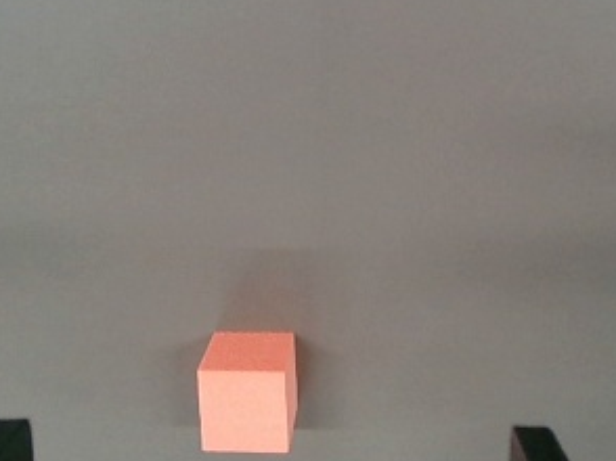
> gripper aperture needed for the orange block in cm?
6.6
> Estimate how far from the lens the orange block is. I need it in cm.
55.1
